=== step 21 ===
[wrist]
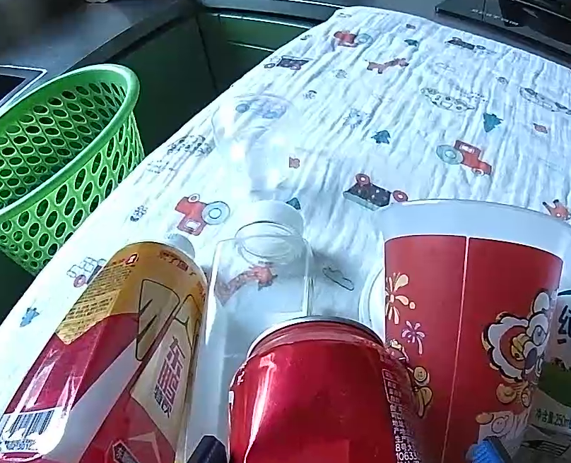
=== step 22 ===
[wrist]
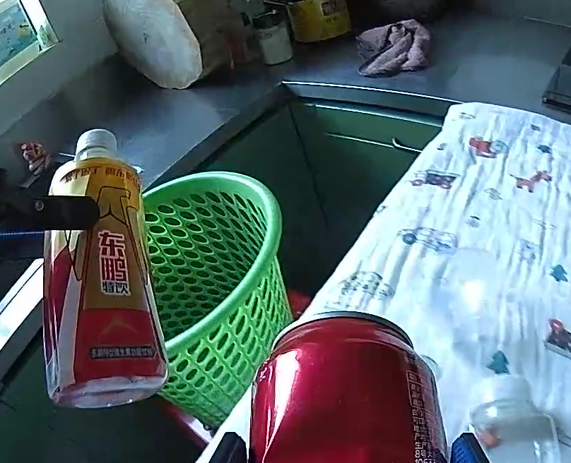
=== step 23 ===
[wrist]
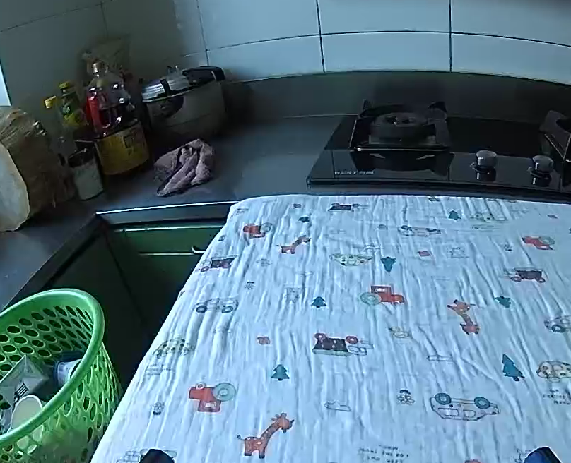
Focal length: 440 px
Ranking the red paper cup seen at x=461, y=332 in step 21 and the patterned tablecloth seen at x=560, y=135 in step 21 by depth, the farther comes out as the patterned tablecloth.
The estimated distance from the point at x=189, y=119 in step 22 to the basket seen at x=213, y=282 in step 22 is 12.4 in.
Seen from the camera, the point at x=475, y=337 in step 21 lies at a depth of 5.3 in.
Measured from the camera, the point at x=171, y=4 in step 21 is 27.6 in away.
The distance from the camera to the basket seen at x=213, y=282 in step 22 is 24.6 in.
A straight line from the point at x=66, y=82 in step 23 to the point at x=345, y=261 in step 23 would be 34.7 in long.
